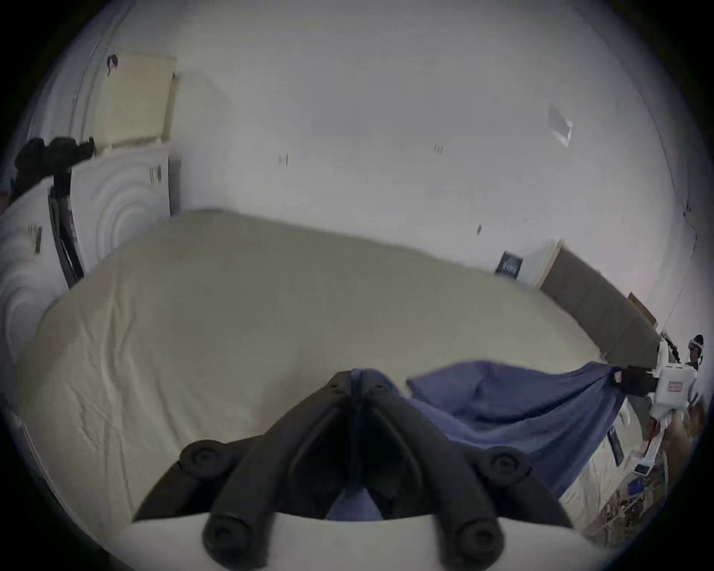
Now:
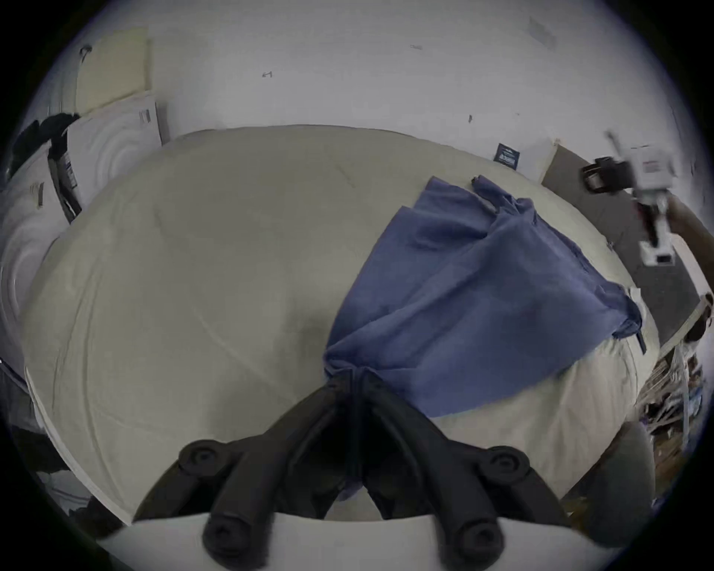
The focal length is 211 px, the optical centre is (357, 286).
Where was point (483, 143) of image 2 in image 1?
[488, 254]
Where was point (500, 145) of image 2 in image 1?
[504, 254]
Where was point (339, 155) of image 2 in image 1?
[345, 325]
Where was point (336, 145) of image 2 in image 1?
[343, 296]
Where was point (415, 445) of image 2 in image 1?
on the gripper
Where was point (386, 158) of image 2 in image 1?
[393, 325]
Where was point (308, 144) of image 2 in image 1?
[313, 292]
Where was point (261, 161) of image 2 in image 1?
[264, 328]
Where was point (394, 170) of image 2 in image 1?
[400, 352]
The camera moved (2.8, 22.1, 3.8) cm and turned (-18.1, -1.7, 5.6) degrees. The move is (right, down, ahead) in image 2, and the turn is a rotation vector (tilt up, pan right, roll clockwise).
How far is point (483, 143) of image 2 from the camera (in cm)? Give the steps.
Same point in image 1: (488, 254)
Lens distortion: too large to triangulate
Estimated depth ≈ 82.3 cm
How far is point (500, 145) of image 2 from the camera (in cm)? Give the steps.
Same point in image 1: (504, 254)
Lens distortion: too large to triangulate
Estimated depth ≈ 81.5 cm
